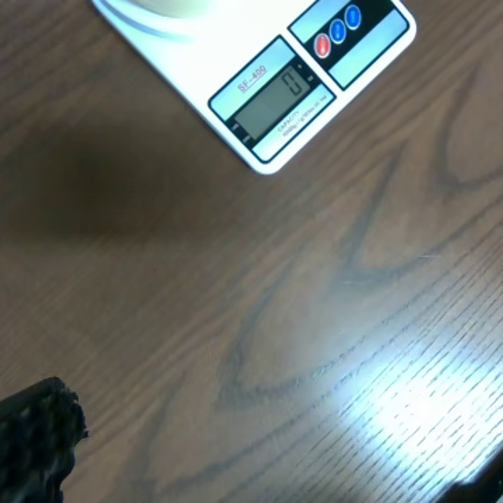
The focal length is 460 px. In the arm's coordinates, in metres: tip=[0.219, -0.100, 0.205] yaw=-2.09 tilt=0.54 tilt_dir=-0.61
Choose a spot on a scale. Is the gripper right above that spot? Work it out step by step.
Scale: at (270, 62)
Spot straight below the gripper: (279, 326)
Offset right in the image ≈ -0.009 m
Offset up in the image ≈ 0.173 m
Image right, in the arm's axes = (cos(yaw), sin(yaw)) = (cos(-2.09), sin(-2.09)) = (-0.496, -0.868)
Image up, in the arm's axes = (-sin(yaw), cos(yaw)) = (0.868, -0.496)
Move = offset right × image right + offset up × image up = -0.009 × (-0.496, -0.868) + 0.173 × (0.868, -0.496) = (0.155, -0.078) m
New position = tip + move = (0.219, -0.100) + (0.155, -0.078) = (0.374, -0.178) m
Distance to move = √(0.155² + (-0.078)²) = 0.174 m
Lined up (within 0.02 m)? 0.174 ≥ 0.02, so no
